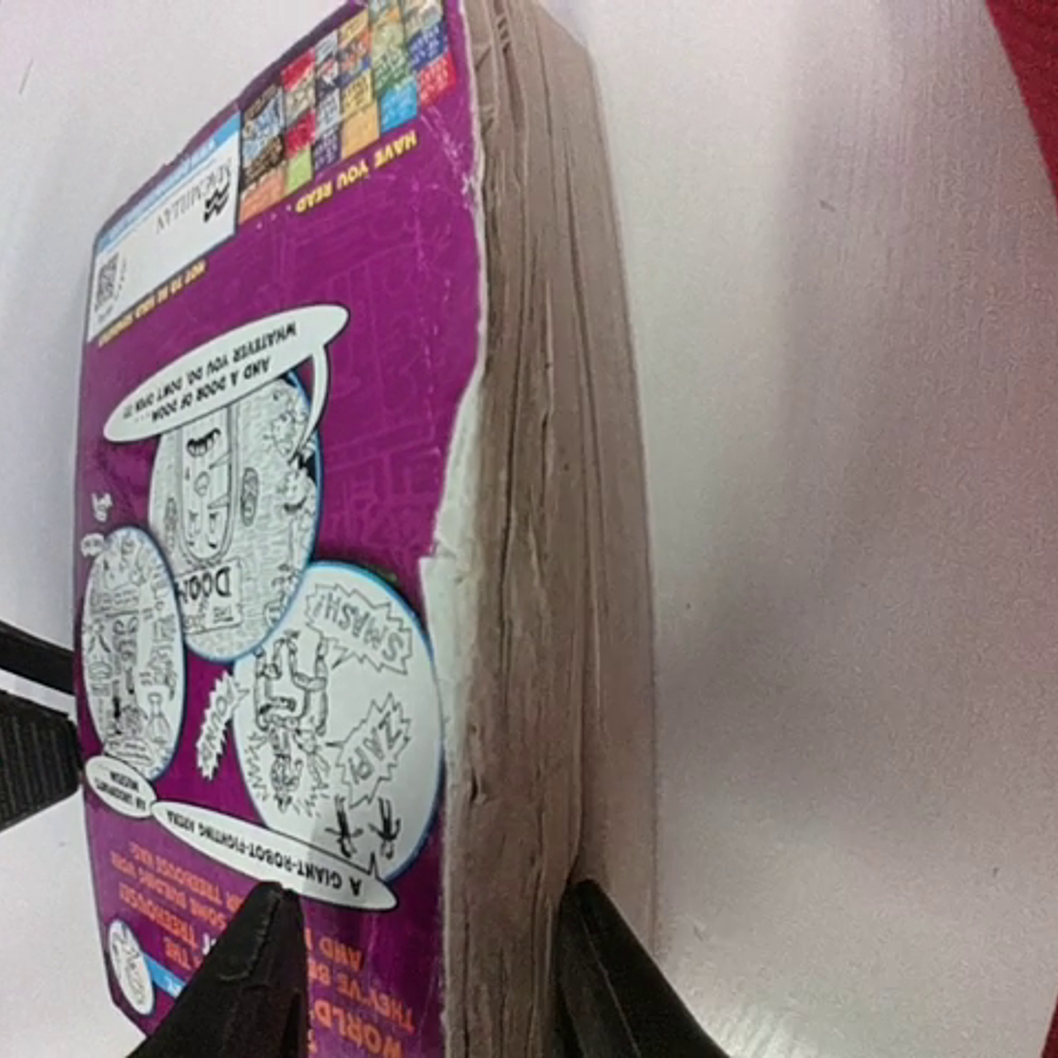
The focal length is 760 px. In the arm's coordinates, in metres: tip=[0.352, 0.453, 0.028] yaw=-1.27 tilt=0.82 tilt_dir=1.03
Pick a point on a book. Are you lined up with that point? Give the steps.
Book: at (364, 596)
Going straight down, the gripper lands at: (457, 910)
Offset right in the picture ≈ -0.009 m
Offset up in the picture ≈ 0.043 m
Picture right, in the arm's axes = (cos(yaw), sin(yaw)) = (cos(-1.27), sin(-1.27)) = (0.296, -0.955)
Picture up, in the arm's axes = (-sin(yaw), cos(yaw)) = (0.955, 0.296)
Move = offset right × picture right + offset up × picture up = -0.009 × (0.296, -0.955) + 0.043 × (0.955, 0.296) = (0.038, 0.021) m
New position = tip + move = (0.352, 0.453) + (0.038, 0.021) = (0.390, 0.474) m
Distance to move = √(0.038² + 0.021²) = 0.043 m
Lined up (within 0.02 m)? 0.043 ≥ 0.02, so no
